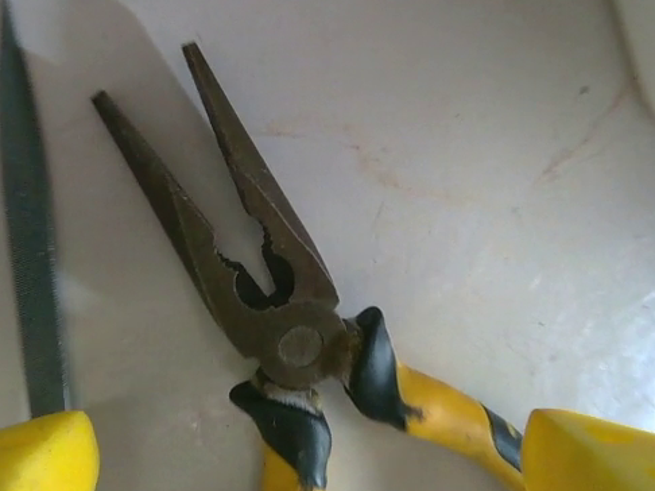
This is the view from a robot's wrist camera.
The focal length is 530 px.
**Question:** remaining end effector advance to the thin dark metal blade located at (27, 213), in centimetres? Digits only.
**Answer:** 2.1

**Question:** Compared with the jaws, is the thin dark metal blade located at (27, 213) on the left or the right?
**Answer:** left

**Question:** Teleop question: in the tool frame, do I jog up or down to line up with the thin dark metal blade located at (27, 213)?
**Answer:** up

